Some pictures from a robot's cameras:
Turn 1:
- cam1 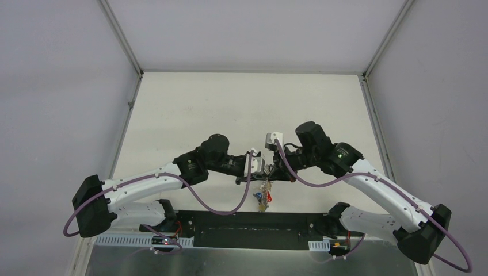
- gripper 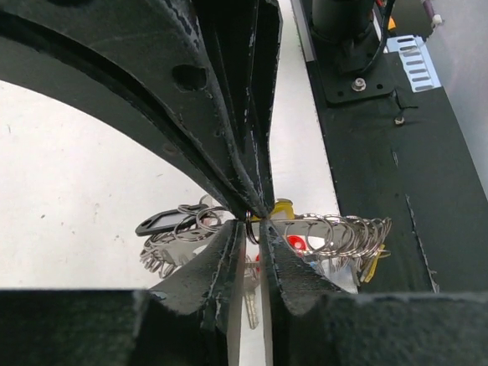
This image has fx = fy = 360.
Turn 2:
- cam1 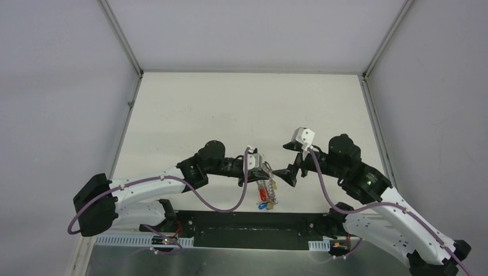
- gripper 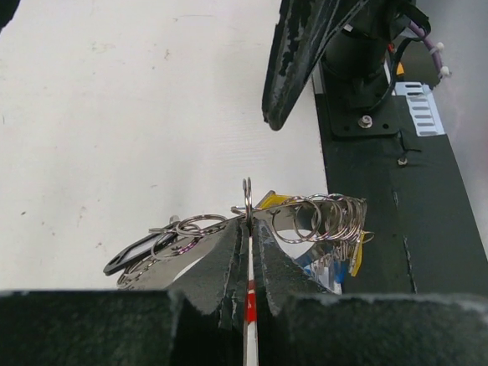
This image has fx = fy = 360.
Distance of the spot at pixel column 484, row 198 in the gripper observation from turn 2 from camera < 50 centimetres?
Yes

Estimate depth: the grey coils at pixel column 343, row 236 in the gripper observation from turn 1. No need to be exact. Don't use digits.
Seventeen centimetres

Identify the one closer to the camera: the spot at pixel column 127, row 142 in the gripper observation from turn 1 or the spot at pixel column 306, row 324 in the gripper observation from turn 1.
The spot at pixel column 306, row 324 in the gripper observation from turn 1

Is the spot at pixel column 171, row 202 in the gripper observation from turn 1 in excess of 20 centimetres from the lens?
Yes

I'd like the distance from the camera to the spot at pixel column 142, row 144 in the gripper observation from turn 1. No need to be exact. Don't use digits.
Eleven centimetres

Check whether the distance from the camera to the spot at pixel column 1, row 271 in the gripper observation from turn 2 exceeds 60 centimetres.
No

